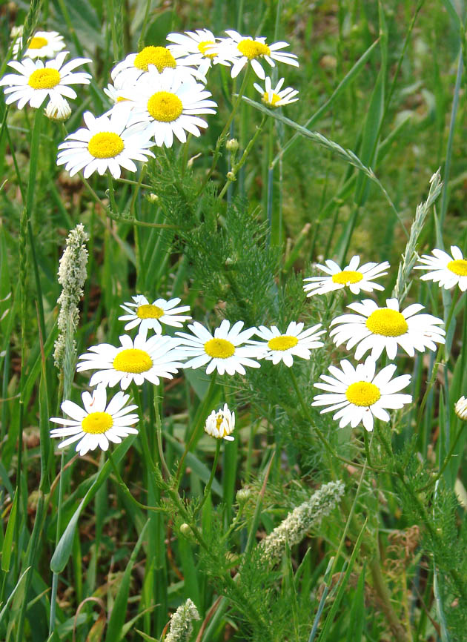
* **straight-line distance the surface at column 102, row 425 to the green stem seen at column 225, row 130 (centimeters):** 11.2
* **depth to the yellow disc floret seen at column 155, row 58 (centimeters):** 42.1
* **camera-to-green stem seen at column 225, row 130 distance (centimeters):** 40.8
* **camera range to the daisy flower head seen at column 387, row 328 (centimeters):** 39.2
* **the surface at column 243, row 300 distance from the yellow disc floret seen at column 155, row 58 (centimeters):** 9.7
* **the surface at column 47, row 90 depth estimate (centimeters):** 44.1
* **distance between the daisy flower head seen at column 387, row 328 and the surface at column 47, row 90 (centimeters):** 16.0
